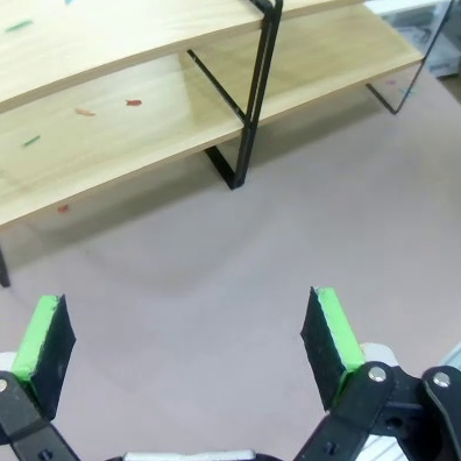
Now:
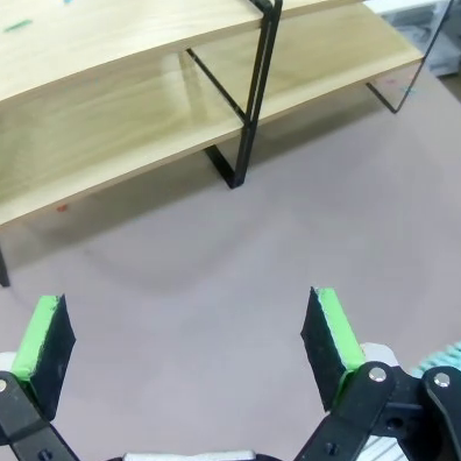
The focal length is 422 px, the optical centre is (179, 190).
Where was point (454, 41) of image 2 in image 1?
[454, 42]
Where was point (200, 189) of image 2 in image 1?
[201, 189]
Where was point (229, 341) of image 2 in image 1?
[230, 341]
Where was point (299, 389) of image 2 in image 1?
[299, 389]
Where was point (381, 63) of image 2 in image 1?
[381, 64]
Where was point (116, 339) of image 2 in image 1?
[117, 339]
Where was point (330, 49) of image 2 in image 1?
[330, 50]
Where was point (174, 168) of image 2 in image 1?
[174, 168]
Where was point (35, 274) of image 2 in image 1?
[35, 274]
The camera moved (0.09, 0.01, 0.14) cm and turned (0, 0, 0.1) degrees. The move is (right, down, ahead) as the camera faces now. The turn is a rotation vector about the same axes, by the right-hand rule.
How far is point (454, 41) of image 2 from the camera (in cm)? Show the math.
Match in image 1: (454, 42)
Lens distortion: too large to triangulate
Depth by eye ≈ 241.3 cm
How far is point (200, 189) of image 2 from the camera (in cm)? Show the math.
Match in image 1: (201, 189)
Lens distortion: small
Corrected for the turn = (201, 189) rotated by (0, 0, -0.1) degrees = (201, 189)
Shift in x = 201 − 200 = 1 px, too small to triangulate
Depth by eye ≈ 70.7 cm
